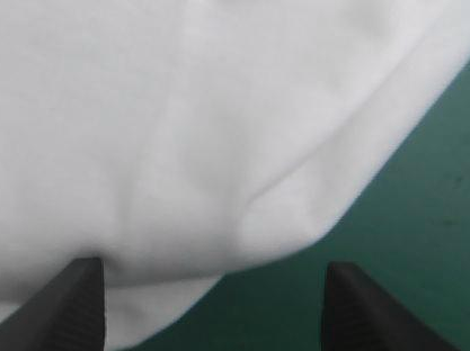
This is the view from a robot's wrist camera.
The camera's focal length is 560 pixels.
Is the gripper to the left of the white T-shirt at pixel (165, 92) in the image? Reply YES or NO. NO
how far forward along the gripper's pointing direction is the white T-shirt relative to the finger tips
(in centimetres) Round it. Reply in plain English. The approach-axis offset between the TCP and the white T-shirt is 3 cm.
